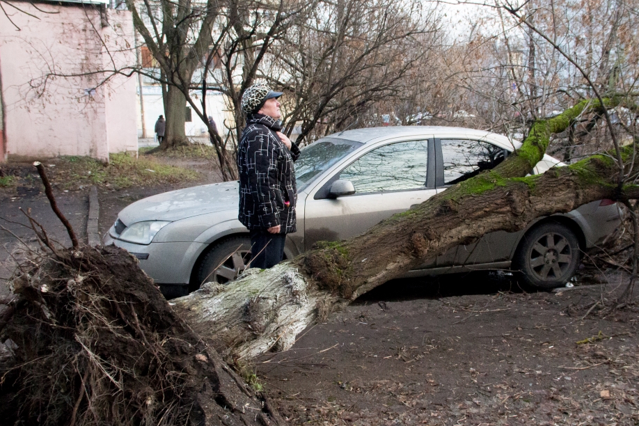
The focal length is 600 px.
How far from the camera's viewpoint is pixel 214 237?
16.5 feet

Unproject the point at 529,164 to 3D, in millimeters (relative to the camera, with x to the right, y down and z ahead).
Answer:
(1763, -407, 4935)

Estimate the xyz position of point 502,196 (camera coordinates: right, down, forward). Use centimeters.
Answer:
(137, -12, 441)

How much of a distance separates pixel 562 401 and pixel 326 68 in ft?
19.3

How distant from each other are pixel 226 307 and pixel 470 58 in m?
7.38

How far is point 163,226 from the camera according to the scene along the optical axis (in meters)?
5.07

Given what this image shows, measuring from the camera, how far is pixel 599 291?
5.49m

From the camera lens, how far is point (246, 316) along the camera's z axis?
3.36m

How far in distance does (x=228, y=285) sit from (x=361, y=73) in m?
5.69

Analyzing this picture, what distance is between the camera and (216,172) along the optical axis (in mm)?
14027

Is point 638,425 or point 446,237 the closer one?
point 638,425

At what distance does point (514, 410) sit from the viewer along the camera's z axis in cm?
330

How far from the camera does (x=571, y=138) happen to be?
20.8ft

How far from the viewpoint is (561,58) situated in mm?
7181

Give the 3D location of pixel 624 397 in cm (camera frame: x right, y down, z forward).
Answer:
(176, 107, 337)

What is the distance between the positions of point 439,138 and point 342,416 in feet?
10.6

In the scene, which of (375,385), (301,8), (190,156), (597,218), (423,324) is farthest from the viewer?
(190,156)

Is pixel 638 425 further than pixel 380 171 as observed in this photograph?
No

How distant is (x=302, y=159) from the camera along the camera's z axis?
618cm

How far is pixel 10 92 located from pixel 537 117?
10.5m

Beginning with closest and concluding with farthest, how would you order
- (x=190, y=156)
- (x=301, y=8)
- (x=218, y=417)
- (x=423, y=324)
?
1. (x=218, y=417)
2. (x=423, y=324)
3. (x=301, y=8)
4. (x=190, y=156)

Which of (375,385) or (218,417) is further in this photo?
(375,385)

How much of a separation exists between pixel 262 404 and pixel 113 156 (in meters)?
12.5
